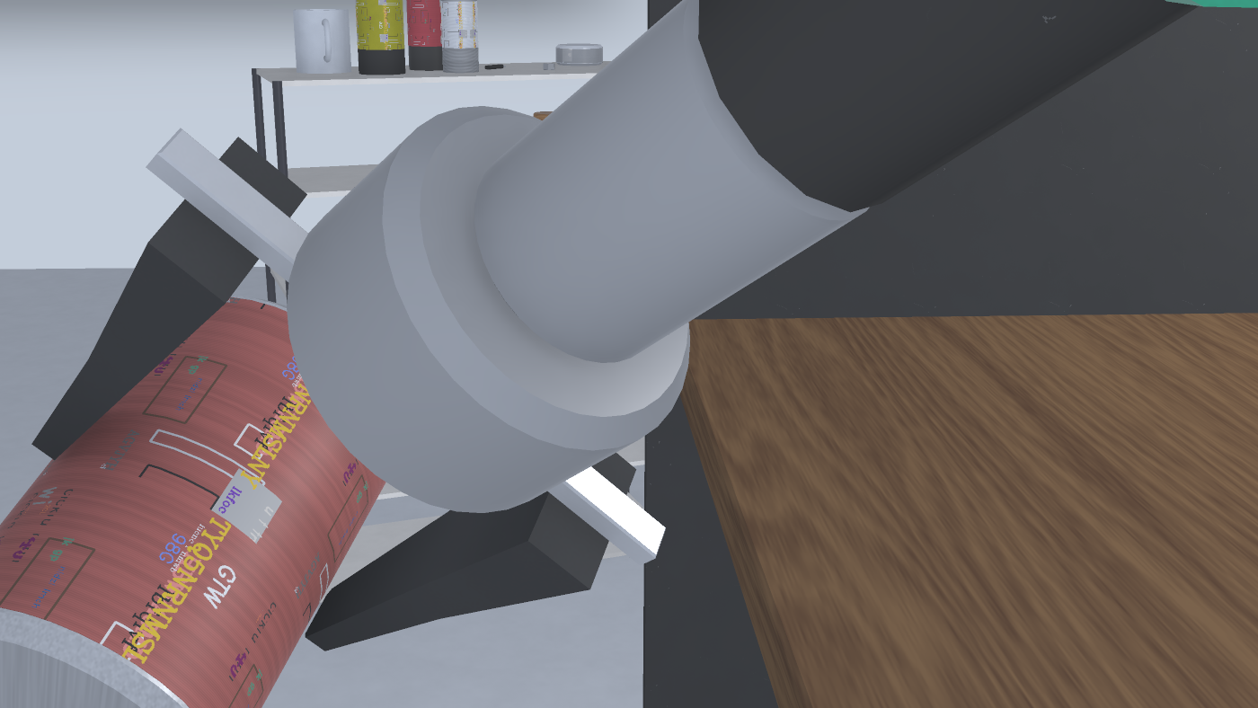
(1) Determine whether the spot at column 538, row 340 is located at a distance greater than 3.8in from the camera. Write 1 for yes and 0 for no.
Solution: 1
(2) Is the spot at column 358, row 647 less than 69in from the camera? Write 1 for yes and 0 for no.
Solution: 0
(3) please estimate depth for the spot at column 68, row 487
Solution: approximately 12.1in
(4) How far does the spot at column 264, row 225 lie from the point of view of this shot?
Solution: approximately 10.0in
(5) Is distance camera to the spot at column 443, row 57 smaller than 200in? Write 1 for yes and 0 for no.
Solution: 1
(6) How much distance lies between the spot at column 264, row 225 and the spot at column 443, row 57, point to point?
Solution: approximately 82.2in
